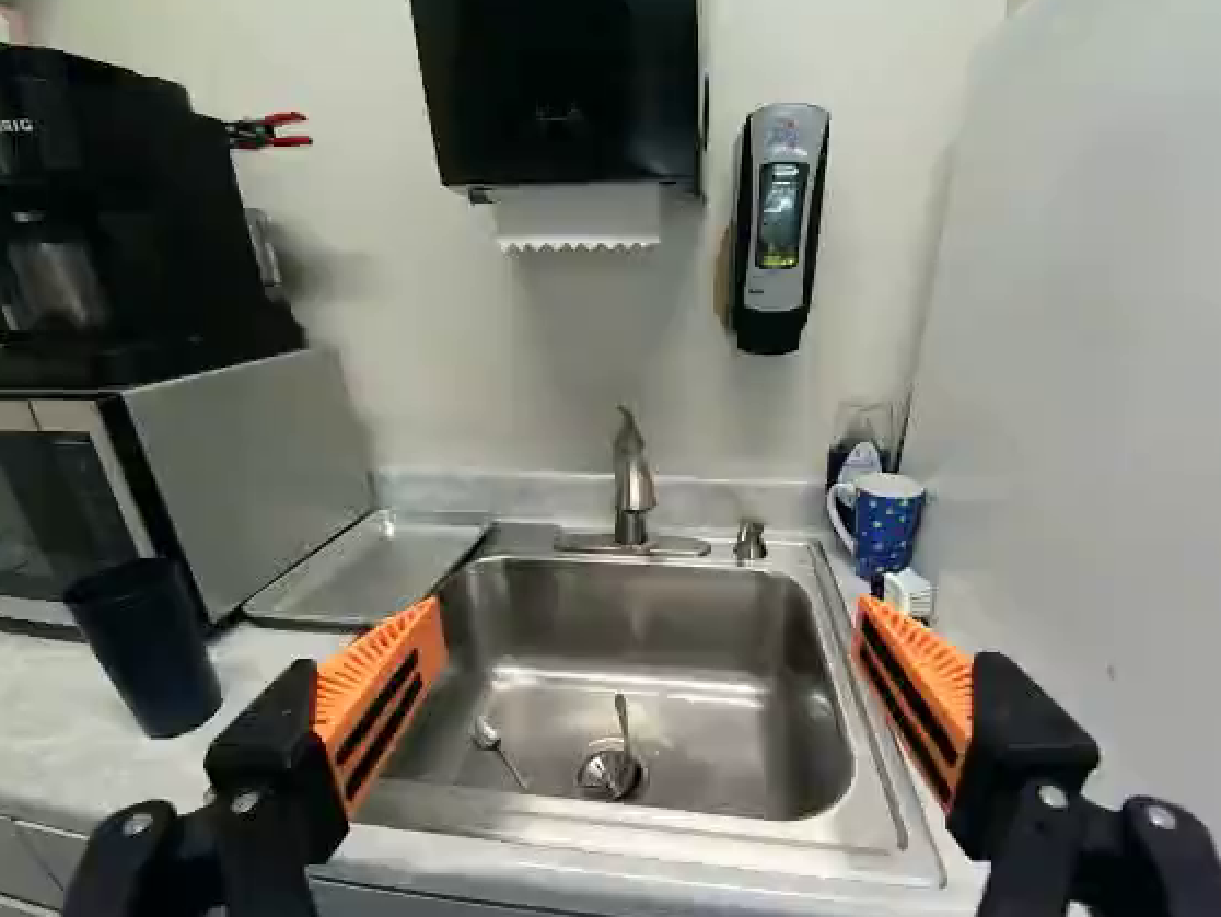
<question>I want the one farther from the camera, the tall cup or the flat metal tray.
a: the flat metal tray b: the tall cup</question>
<answer>a</answer>
<question>What is the length of the tall cup at its widest or tallest, whichever is longer?
a: 37.0 centimetres b: 18.2 centimetres c: 9.0 centimetres d: 75.2 centimetres</question>
<answer>b</answer>
<question>If you measured from the camera, would the sink or the microwave be closer?
a: the microwave b: the sink</question>
<answer>b</answer>
